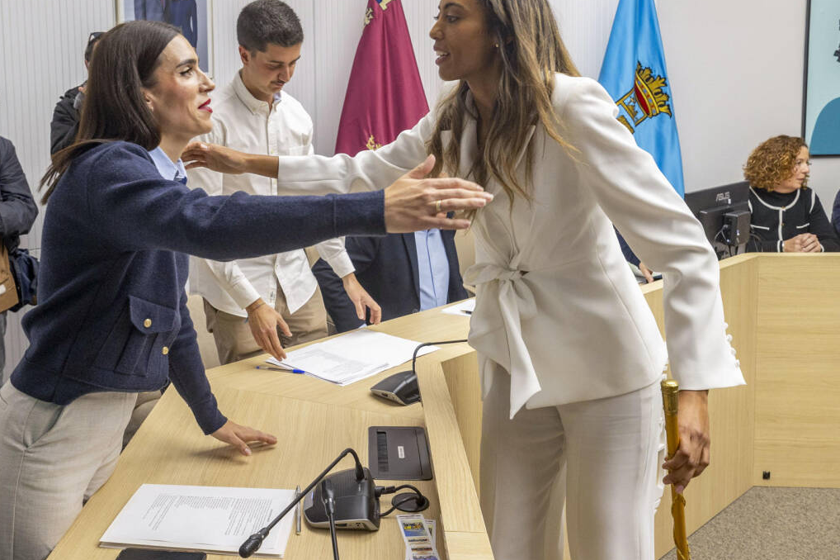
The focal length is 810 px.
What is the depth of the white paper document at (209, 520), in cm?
127.3
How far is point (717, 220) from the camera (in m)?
3.273
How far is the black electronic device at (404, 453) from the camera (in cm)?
150.3
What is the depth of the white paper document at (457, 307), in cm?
270.9
